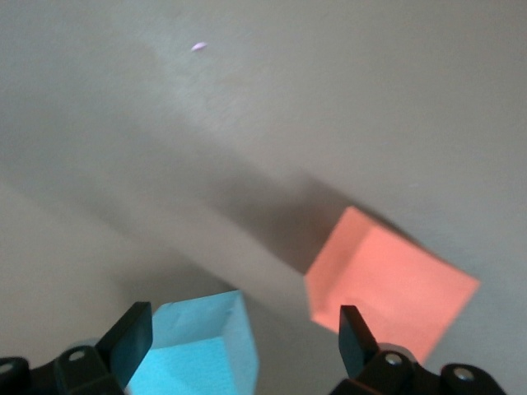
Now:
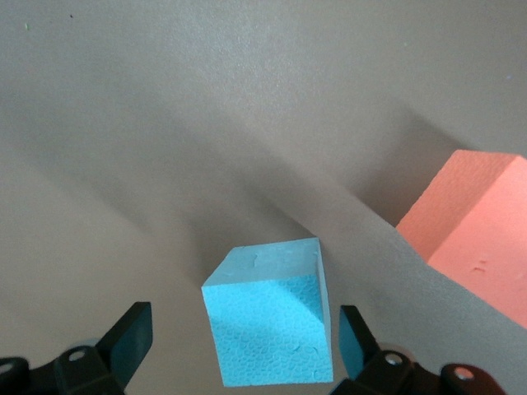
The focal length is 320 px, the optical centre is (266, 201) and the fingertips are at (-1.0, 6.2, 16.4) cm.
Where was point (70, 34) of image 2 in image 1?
out of view
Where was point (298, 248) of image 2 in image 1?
[216, 305]
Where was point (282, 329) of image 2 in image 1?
[196, 389]
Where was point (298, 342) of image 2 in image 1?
out of view
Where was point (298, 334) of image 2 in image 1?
[211, 391]
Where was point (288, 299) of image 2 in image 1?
[201, 361]
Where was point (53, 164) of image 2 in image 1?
out of view
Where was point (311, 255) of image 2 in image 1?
[224, 314]
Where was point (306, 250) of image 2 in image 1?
[222, 307]
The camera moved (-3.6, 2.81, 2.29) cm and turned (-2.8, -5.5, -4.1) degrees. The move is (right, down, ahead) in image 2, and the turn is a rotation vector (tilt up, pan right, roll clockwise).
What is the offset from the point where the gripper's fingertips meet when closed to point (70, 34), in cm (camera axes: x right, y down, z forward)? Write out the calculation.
In image 1: out of view, so can't triangulate
Depth ~ 20.3 cm
Right of the camera ~ -12.6 cm
Down from the camera ~ -10.7 cm
Offset = (right, down, depth) - fingertips = (-12.6, -10.7, 20.3) - (-1.0, 6.2, 16.4) = (-11.6, -16.9, 3.9) cm
If I closed now, would that point be between the fingertips? no
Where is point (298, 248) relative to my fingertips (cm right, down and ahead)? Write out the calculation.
In image 1: (216, 305)
Lens distortion: small
Corrected for the turn = (216, 305) rotated by (2.8, 5.5, 4.1) degrees = (241, 284)
Disparity in x = 241 - 298 = -57 px
Pixels from centre = 241 - 266 = -25 px
Depth = (focal length * move right - pixels from centre * move ahead) / disparity = (320 * (-3.6) - (-25) * 2.29) / (-57) = (-1152 - (-57.25)) / (-57) = -1094.75 / (-57) = 19.2 cm
Right of the camera = (x - centre x) * depth / focal length = (298 - 266) * 19.2 / 320 = 1.9 cm
Down from the camera = (y - centre y) * depth / focal length = (248 - 201) * 19.2 / 320 = 2.8 cm
Offset = (right, down, depth) - fingertips = (1.9, 2.8, 19.2) - (-1.0, 6.2, 16.4) = (2.9, -3.4, 2.8) cm
If I closed now, would that point be between the fingertips? no
